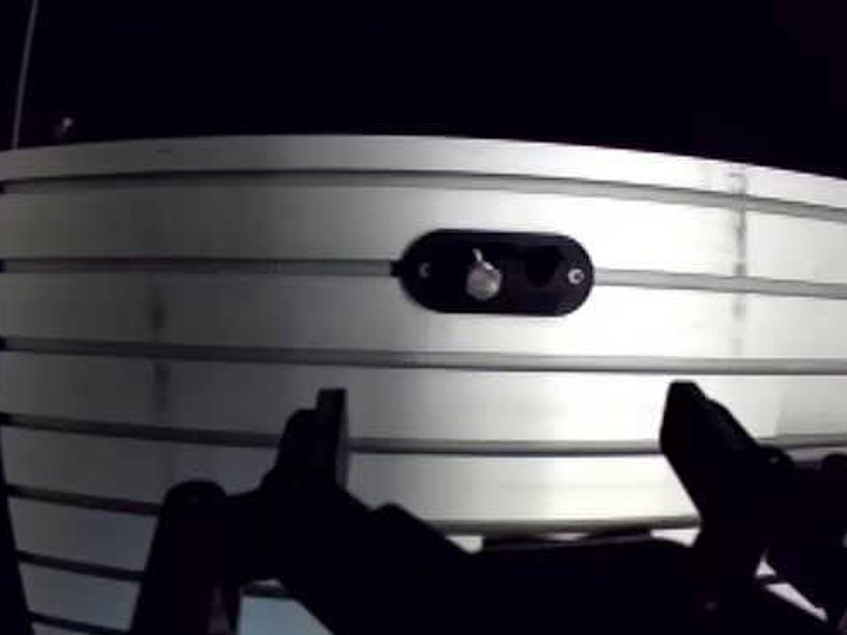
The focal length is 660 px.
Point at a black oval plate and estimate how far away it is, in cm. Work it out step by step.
Location: (433, 288)
Opposite edges: (492, 313), (495, 231)
Size in pixels = sqrt((495 - 492)^2 + (313 - 231)^2) = 82 px
Physical size: about 4.4 cm
Depth = focal length * physical size / size in pixels = 660 * 4.4 / 82 = 35.4 cm
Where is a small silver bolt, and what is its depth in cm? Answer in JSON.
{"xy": [485, 274], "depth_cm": 30.5}
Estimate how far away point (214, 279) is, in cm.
36.1
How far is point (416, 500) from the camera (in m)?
0.371
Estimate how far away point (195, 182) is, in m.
0.360
